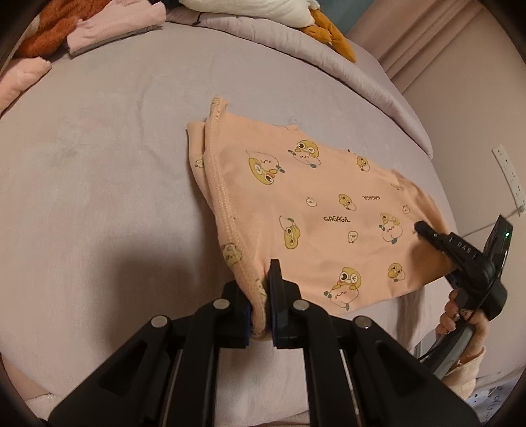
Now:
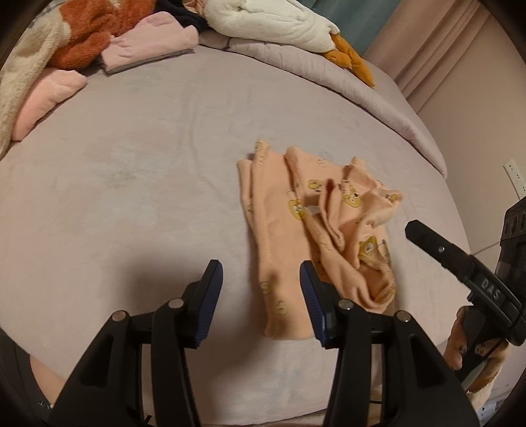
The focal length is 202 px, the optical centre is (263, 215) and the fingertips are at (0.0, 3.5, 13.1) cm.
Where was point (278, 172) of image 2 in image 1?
[235, 134]
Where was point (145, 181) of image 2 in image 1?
[85, 156]
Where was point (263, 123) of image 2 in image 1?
[222, 91]
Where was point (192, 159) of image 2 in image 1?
[137, 128]
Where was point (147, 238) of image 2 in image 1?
[78, 217]
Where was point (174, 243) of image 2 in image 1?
[104, 221]
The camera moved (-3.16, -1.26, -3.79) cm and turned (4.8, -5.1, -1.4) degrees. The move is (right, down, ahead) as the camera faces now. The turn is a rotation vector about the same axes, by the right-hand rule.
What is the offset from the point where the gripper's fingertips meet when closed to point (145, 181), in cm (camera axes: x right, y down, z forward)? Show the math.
In image 1: (85, 156)
Lens distortion: too large to triangulate
Depth by eye: about 18.8 cm
Right of the camera: about -12.7 cm
Down from the camera: about -3.6 cm
Offset = (right, down, depth) - fingertips = (-12.7, -3.6, 18.8) - (0.0, 3.5, 13.1) = (-12.7, -7.1, 5.7) cm
Would the fingertips close on that exact spot? no
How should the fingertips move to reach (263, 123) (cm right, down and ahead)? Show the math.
In image 1: (222, 91)
Lens distortion: too large to triangulate
Depth by eye: about 30.6 cm
Right of the camera: about -0.1 cm
Down from the camera: about -14.9 cm
Offset = (right, down, depth) - fingertips = (-0.1, -14.9, 30.6) - (0.0, 3.5, 13.1) = (-0.1, -18.4, 17.5) cm
Would the fingertips close on that exact spot? no
